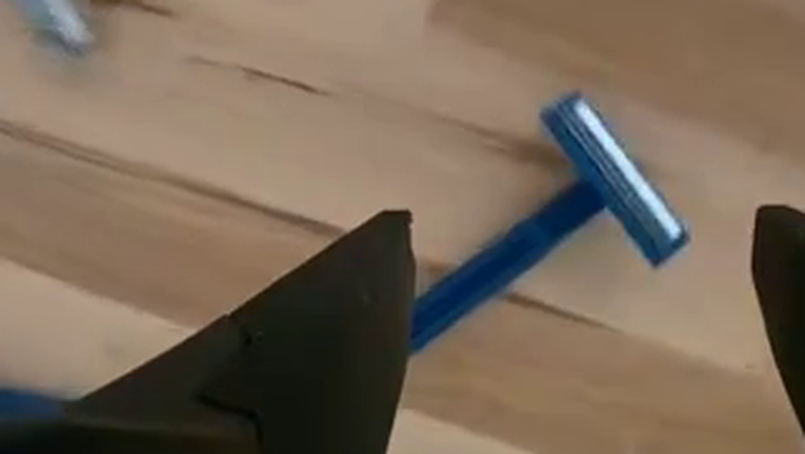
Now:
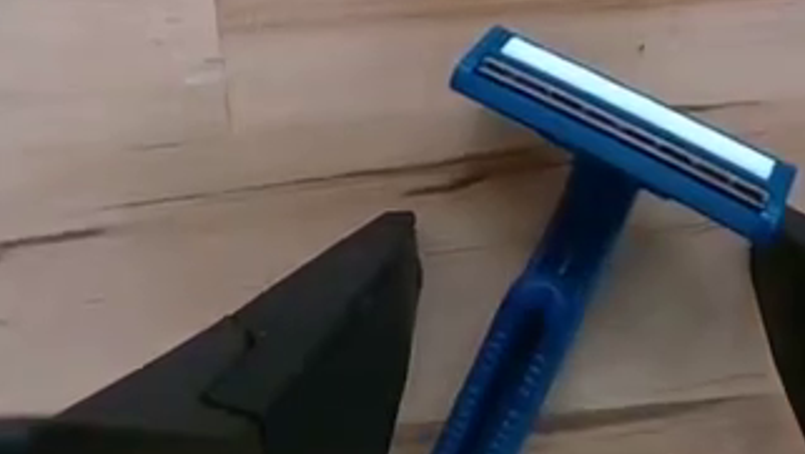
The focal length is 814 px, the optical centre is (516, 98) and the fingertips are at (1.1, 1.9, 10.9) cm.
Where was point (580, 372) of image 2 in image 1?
[536, 278]
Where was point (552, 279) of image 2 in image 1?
[542, 228]
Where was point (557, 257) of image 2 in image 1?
[549, 218]
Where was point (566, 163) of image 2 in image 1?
[573, 177]
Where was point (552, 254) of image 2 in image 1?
[547, 216]
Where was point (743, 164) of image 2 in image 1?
[665, 225]
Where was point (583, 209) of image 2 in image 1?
[571, 202]
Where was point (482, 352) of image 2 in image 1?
[491, 248]
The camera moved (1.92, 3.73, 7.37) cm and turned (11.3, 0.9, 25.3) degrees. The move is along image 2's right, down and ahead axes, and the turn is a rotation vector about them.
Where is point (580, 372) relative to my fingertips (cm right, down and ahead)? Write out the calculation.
Match in image 1: (536, 278)
Lens distortion: small
Corrected for the turn = (536, 278) rotated by (-11.3, -0.9, -25.3) degrees = (641, 425)
Disparity in x = 641 - 580 = 61 px
Pixels from centre = 641 - 516 = 125 px
Depth = (focal length * move right - pixels from centre * move ahead) / disparity = (814 * 1.92 - 125 * 7.37) / 61 = (1562.88 - 921.25) / 61 = 641.63 / 61 = 10.5 cm
Right of the camera = (x - centre x) * depth / focal length = (580 - 516) * 10.5 / 814 = 0.8 cm
Down from the camera = (y - centre y) * depth / focal length = (372 - 98) * 10.5 / 814 = 3.5 cm
Offset = (right, down, depth) - fingertips = (0.8, 3.5, 10.5) - (1.1, 1.9, 10.9) = (-0.3, 1.6, -0.4) cm
Between the fingers? maybe
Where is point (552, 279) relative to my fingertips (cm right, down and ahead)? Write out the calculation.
Match in image 1: (542, 228)
Lens distortion: small
Corrected for the turn = (542, 228) rotated by (-11.3, -0.9, -25.3) degrees = (622, 372)
Disparity in y = 372 - 279 = 93 px
Pixels from centre = 372 - 98 = 274 px
Depth = (focal length * move down - pixels from centre * move ahead) / disparity = (814 * 3.73 - 274 * 7.37) / 93 = (3036.22 - 2019.38) / 93 = 1016.84 / 93 = 10.9 cm
Right of the camera = (x - centre x) * depth / focal length = (552 - 516) * 10.9 / 814 = 0.5 cm
Down from the camera = (y - centre y) * depth / focal length = (279 - 98) * 10.9 / 814 = 2.4 cm
Offset = (right, down, depth) - fingertips = (0.5, 2.4, 10.9) - (1.1, 1.9, 10.9) = (-0.6, 0.5, 0.0) cm
Between the fingers? yes
